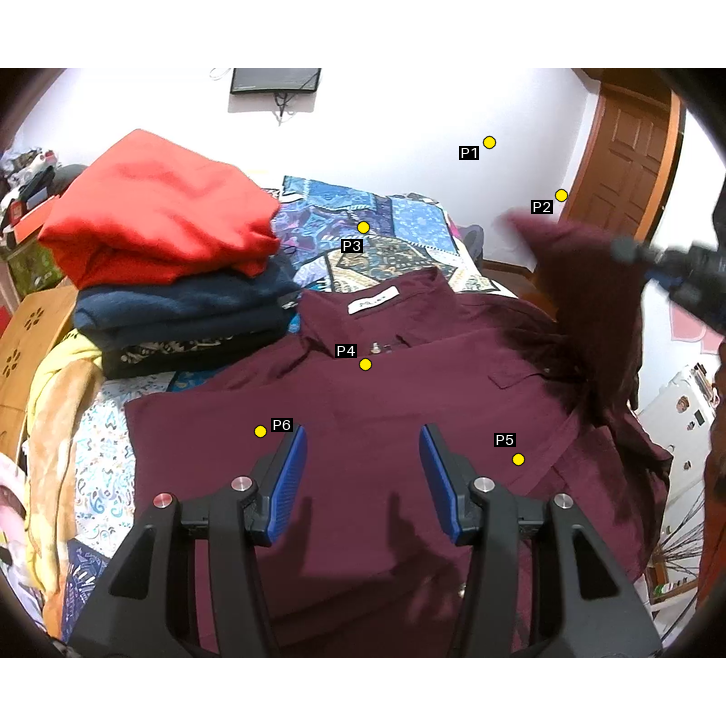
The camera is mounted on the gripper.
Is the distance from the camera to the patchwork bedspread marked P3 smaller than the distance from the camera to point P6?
no
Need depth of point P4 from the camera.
276 mm
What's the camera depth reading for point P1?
1147 mm
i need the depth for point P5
178 mm
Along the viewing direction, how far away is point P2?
1453 mm
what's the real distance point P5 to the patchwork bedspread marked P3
446 mm
